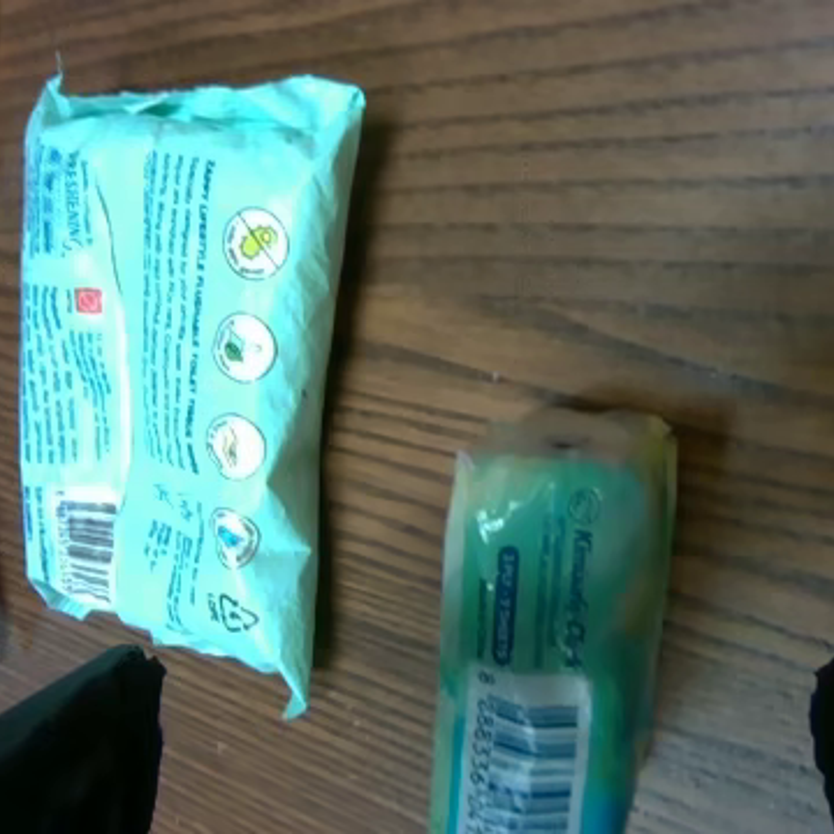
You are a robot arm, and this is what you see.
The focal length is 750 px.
The teal packet at pixel (x=186, y=184): how far in front of the fingers, along the direction the hand points? Reply in plain English. -> The teal packet at pixel (x=186, y=184) is 7.2 centimetres ahead.
Which side would I find the teal packet at pixel (x=186, y=184) on relative to my fingers, left or right? Reply in plain English. -> I'd say left.
